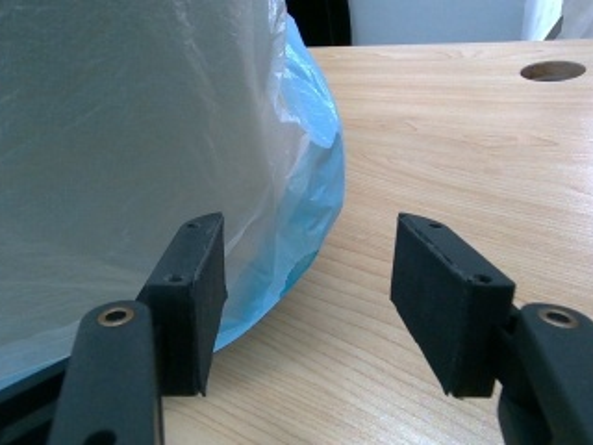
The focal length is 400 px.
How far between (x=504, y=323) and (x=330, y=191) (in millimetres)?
93

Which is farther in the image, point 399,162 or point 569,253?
point 399,162

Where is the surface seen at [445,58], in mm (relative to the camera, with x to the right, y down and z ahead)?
(164, -181, 452)

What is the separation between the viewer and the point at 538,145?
0.28 metres

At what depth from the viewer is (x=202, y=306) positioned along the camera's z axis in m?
0.08

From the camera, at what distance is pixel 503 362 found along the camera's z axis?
0.235ft

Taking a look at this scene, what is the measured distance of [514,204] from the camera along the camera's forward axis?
0.793 feet

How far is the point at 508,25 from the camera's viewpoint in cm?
156.4

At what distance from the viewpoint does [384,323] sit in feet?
0.64

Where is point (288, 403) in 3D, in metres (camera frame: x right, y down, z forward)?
(-0.004, 0.077, 0.171)

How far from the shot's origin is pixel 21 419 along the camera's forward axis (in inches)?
2.39

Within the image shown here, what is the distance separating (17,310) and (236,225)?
8.5cm

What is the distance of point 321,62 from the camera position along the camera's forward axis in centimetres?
53.1

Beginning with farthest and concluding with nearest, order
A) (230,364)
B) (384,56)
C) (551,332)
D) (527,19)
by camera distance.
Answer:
(527,19), (384,56), (230,364), (551,332)

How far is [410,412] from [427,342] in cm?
9.0

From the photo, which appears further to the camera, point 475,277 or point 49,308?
point 49,308

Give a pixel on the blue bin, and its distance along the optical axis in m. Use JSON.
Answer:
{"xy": [310, 210], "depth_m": 0.156}

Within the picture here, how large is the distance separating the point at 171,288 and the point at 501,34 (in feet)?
6.15

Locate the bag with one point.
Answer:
(67,139)
